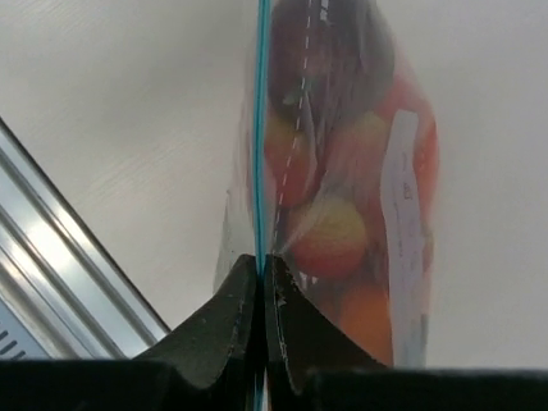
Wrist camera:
Give me the depth of point [479, 120]. Answer in centimetres.
Answer:
I'd estimate 43.5 cm.
Give me the depth of point [368, 31]. Answer in centimetres.
Answer:
I'd estimate 41.9 cm.
Give me the depth of point [7, 195]. Answer in centimetres.
Answer:
I'd estimate 41.0 cm.
Give me the depth of point [199, 178]. Answer in centimetres.
Answer:
I'd estimate 42.2 cm.
